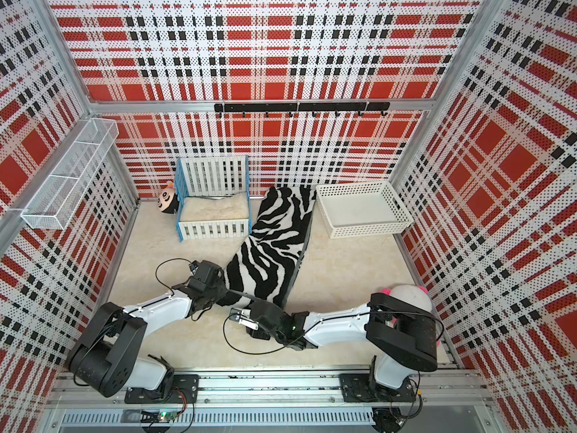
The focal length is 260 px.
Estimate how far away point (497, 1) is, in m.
0.694
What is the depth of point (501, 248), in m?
0.701
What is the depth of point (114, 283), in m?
0.969
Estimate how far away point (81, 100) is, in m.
0.875
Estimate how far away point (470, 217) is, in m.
0.796
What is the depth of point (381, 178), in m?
1.190
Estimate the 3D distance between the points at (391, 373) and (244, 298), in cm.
45.5
